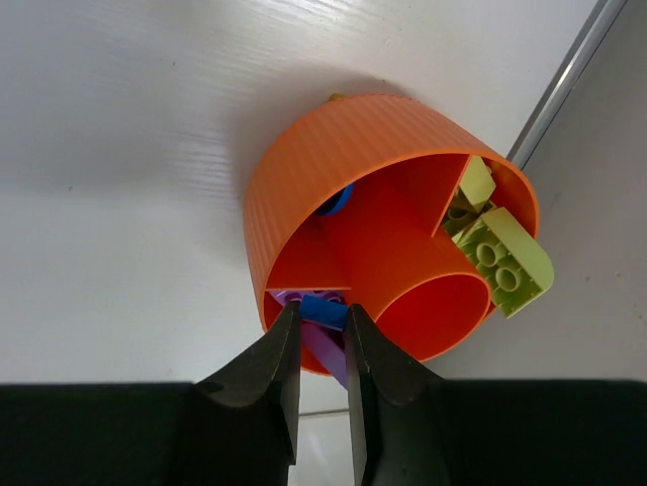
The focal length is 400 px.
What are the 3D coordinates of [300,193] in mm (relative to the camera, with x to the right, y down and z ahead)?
(-12, -22, 164)

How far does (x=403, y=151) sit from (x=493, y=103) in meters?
0.15

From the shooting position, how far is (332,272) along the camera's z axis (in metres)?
0.19

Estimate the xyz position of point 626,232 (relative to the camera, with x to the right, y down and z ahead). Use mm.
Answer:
(212, -11, 282)

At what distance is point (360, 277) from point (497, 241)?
3.01 inches

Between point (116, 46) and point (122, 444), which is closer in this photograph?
point (122, 444)

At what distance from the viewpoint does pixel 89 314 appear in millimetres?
271

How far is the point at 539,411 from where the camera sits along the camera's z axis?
0.03 m

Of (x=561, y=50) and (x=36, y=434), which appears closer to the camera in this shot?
(x=36, y=434)

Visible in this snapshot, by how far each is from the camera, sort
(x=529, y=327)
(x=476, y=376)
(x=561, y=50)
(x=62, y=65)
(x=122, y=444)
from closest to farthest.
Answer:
(x=122, y=444) < (x=62, y=65) < (x=561, y=50) < (x=529, y=327) < (x=476, y=376)

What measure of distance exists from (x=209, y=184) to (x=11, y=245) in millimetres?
117

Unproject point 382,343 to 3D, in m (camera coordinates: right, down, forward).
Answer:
(0.013, 0.023, 0.097)

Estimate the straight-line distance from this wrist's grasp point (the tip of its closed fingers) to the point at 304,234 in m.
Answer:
0.07

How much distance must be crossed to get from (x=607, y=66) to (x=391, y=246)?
0.24m

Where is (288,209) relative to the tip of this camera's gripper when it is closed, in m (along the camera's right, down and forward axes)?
(-0.015, -0.038, 0.016)

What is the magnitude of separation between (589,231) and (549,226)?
35 mm

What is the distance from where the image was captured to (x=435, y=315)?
0.21 meters

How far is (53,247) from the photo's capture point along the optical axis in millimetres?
233

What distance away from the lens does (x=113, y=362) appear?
0.31m

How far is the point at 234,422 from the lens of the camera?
4.5 centimetres

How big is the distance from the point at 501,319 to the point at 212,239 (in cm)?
28.1

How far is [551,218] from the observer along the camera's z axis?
1.100ft

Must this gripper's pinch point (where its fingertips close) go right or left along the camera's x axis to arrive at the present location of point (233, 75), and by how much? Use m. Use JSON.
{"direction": "left", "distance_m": 0.048}

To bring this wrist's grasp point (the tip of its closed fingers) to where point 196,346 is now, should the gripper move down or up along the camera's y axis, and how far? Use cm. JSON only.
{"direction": "down", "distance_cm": 5.9}

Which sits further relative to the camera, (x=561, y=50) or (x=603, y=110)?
(x=603, y=110)

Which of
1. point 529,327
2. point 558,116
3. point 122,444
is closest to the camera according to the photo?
point 122,444

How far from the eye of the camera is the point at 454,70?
0.24m
